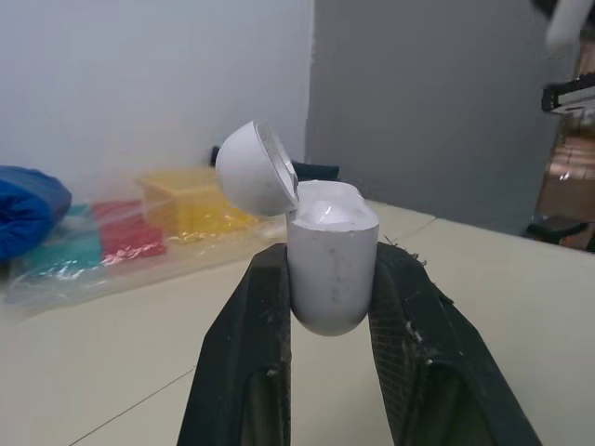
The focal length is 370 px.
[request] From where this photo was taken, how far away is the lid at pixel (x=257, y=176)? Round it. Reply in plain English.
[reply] 7 centimeters or so.
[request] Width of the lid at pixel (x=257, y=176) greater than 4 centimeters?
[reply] no
